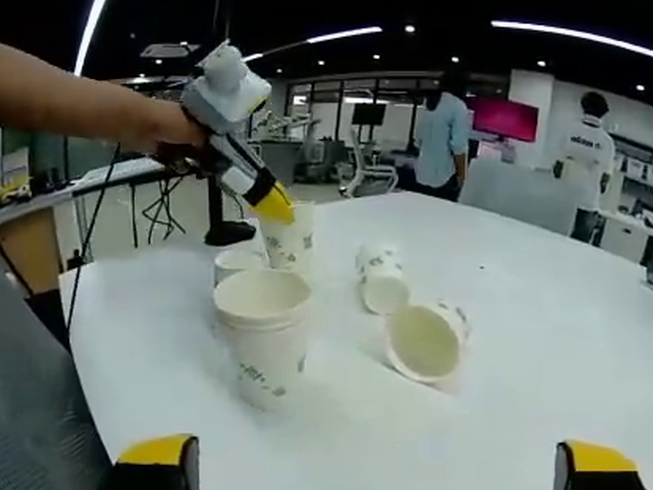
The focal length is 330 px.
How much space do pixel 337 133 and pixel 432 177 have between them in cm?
358.3

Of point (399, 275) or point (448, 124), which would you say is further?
point (448, 124)

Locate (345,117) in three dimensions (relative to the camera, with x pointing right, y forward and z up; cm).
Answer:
(26.9, 537.2, 216.2)

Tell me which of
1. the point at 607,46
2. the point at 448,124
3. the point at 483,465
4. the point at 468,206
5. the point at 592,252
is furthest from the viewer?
the point at 607,46

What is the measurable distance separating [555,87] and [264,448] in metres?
5.755

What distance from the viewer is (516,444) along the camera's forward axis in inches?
7.90

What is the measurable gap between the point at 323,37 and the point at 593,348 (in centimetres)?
520.5

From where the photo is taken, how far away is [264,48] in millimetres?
4818

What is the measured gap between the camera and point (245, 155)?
366 mm

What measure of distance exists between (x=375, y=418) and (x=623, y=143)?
555.1 cm

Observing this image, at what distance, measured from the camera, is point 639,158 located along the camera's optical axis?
125.01 inches

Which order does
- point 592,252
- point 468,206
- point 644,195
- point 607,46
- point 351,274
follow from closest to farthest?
point 351,274, point 592,252, point 468,206, point 607,46, point 644,195

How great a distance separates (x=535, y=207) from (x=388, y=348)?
3.397 feet

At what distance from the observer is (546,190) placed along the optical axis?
101.6 centimetres

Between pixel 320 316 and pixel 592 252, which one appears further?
pixel 592 252

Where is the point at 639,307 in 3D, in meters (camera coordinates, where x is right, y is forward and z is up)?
(0.623, 0.441, -0.109)

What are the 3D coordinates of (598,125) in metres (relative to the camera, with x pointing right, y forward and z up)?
(1.878, 1.687, 0.936)

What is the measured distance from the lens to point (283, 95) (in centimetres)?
555.9

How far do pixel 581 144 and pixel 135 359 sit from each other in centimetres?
260.9

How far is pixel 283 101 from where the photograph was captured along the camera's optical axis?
5.582m

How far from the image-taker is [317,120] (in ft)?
17.394

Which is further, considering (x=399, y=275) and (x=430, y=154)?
(x=430, y=154)

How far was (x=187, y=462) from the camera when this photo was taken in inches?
3.13
